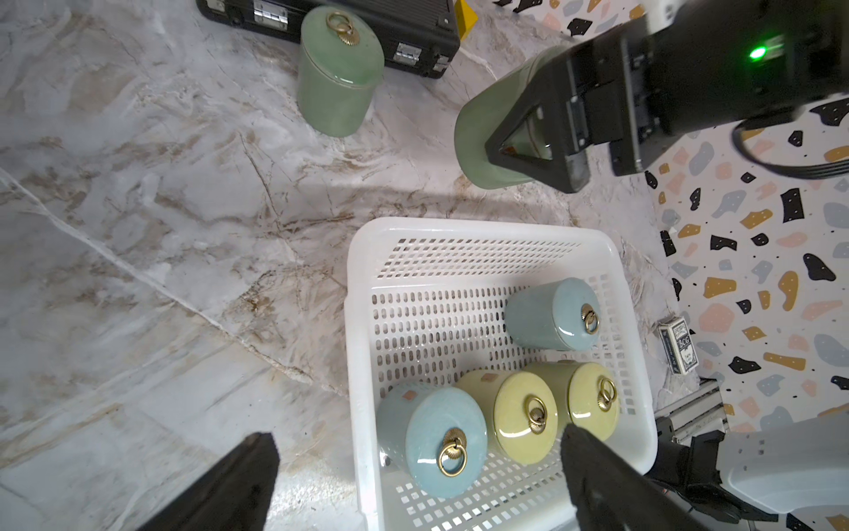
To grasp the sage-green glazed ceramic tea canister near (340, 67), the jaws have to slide left.
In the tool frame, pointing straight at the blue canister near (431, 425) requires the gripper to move down.
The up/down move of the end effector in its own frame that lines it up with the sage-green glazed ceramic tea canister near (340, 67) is 5 inches up.
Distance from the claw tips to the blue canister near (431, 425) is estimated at 6 inches.
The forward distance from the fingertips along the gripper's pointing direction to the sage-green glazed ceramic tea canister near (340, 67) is 10 inches.
